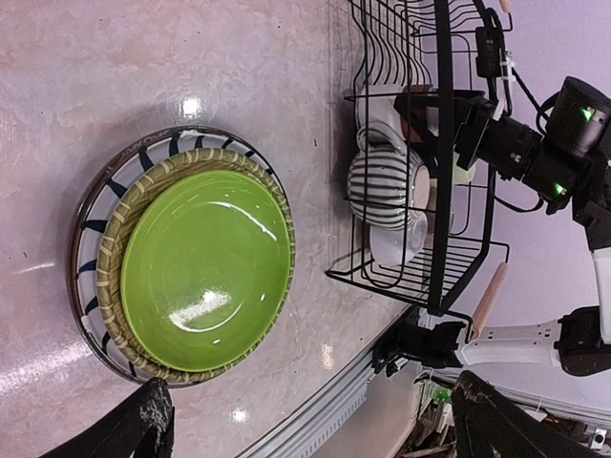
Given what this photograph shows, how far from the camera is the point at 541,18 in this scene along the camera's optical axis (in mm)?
475

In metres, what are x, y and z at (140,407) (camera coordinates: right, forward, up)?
(-0.045, 0.075, -0.048)

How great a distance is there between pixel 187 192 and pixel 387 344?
1.707 feet

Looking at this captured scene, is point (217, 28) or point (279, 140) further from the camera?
point (279, 140)

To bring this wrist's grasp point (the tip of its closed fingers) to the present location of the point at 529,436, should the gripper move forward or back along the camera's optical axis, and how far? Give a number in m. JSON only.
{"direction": "back", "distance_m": 0.041}

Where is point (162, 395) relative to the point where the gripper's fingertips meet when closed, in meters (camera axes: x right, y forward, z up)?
(-0.045, -0.005, 0.000)

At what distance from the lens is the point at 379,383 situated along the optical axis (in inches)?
24.97

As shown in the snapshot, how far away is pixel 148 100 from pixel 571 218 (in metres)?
0.741

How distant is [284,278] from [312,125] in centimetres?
17.8

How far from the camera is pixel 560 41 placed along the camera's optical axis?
466mm

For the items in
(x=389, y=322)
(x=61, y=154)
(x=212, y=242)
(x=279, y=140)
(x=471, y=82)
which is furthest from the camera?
(x=389, y=322)

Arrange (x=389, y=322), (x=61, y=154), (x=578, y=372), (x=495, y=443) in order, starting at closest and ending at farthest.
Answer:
1. (x=495, y=443)
2. (x=61, y=154)
3. (x=578, y=372)
4. (x=389, y=322)

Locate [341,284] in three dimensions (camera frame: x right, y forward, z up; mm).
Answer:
(48, 461, -76)

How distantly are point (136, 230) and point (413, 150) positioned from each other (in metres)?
0.300

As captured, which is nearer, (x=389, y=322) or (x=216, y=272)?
(x=216, y=272)

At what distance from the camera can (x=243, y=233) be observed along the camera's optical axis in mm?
256

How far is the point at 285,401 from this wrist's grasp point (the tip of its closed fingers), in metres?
0.355

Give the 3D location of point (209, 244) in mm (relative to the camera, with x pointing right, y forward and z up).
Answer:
(-69, 235, -11)

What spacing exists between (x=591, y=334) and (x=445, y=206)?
33.1 cm

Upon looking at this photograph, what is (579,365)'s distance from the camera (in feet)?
1.165

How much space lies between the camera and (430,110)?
0.330m

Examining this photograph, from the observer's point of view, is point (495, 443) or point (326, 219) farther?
point (326, 219)

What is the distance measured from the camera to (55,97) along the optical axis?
16.5 centimetres

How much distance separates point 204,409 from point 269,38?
378 mm

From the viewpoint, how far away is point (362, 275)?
17.74 inches

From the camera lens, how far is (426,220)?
0.464 meters

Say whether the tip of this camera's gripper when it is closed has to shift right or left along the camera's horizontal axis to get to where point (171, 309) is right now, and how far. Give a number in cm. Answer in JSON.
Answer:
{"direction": "left", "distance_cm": 9.4}
